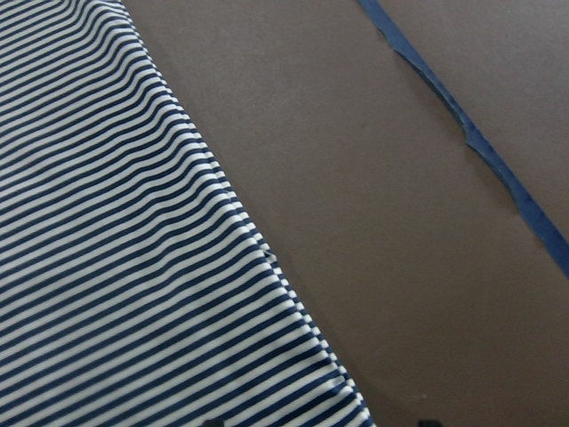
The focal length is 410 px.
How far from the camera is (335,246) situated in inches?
7.64

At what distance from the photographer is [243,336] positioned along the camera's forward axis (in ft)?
0.592

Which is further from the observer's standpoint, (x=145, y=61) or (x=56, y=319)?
(x=145, y=61)

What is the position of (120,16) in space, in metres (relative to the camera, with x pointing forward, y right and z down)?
(0.230, -0.093, -0.110)

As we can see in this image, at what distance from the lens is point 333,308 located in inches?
7.29

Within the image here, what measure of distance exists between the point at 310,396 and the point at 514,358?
0.088m

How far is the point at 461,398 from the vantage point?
171 millimetres

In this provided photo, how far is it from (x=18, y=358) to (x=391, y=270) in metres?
0.172

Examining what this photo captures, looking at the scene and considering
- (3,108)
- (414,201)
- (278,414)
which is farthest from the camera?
(3,108)

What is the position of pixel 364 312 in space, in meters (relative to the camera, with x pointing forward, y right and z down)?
(0.184, 0.035, 0.045)

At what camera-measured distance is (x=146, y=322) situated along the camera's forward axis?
18.4 centimetres

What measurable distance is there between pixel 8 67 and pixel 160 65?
8.6 cm

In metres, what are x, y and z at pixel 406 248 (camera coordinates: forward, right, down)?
(0.192, 0.057, 0.017)

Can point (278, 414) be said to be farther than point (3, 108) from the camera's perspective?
No

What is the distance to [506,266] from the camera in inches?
7.37

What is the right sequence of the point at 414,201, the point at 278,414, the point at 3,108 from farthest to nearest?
the point at 3,108, the point at 414,201, the point at 278,414

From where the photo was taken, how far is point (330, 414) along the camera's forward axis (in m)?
0.169

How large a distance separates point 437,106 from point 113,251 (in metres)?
0.178

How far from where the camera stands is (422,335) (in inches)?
7.08

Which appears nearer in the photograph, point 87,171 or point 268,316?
point 268,316

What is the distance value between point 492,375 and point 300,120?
148 mm

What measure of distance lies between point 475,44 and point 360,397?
0.192 meters

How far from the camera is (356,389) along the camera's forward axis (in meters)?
0.172
